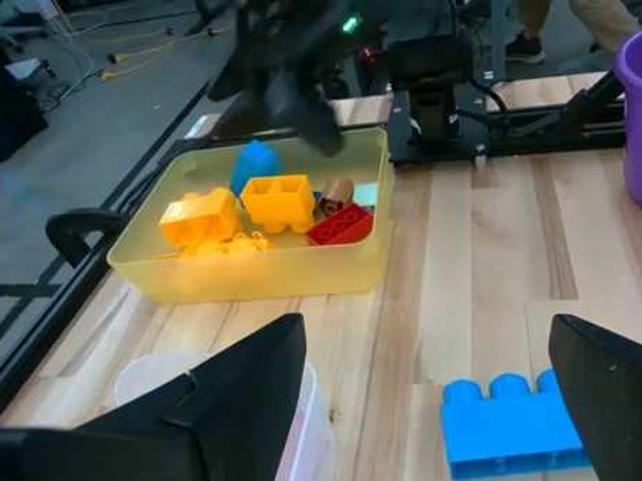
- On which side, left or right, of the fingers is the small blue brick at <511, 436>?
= right
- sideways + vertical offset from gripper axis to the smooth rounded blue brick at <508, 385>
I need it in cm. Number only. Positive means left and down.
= (-7, 13)
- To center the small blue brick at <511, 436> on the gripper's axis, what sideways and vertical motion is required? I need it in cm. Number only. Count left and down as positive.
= (-6, 14)
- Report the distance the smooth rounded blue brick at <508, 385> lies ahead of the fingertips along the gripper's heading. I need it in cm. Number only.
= 16
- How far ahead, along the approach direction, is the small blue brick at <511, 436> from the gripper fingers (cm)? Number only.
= 13
